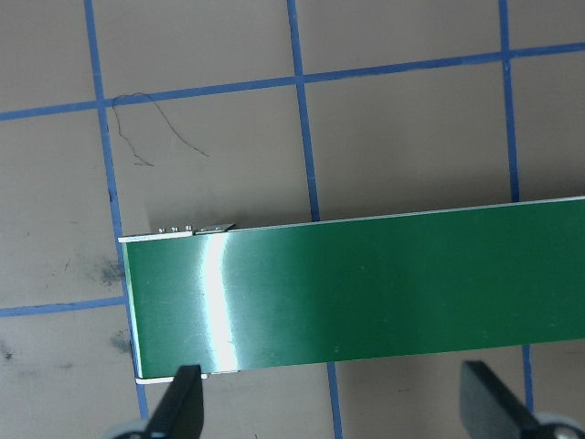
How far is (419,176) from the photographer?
50.7 cm

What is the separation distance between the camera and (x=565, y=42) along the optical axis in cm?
49.3

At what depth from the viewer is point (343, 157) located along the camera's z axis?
507 mm

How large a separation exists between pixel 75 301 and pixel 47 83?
267mm

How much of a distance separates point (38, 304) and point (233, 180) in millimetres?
290

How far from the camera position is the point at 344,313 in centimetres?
44.8

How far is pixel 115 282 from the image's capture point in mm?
522

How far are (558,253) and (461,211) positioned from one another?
0.371ft

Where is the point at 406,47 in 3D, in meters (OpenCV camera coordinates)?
(0.128, -0.200, 0.497)

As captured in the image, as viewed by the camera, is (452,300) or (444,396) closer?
(452,300)

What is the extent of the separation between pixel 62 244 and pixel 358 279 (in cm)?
36.3

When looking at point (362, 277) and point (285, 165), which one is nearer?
point (362, 277)

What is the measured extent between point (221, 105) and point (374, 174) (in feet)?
0.66

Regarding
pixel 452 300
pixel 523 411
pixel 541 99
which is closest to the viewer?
pixel 523 411

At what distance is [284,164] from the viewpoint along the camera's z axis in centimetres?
50.9

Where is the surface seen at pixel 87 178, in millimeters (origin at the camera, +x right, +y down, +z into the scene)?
(-256, -46, 514)

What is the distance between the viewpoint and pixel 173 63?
50.3 centimetres

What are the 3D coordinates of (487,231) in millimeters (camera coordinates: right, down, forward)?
(198, 16, 441)

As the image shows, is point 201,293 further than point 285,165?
No

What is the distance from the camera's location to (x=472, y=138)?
50.3 centimetres

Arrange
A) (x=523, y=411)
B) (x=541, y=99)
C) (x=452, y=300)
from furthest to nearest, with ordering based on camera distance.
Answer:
(x=541, y=99), (x=452, y=300), (x=523, y=411)

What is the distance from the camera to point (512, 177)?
19.88 inches

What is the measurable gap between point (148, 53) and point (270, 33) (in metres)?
0.15
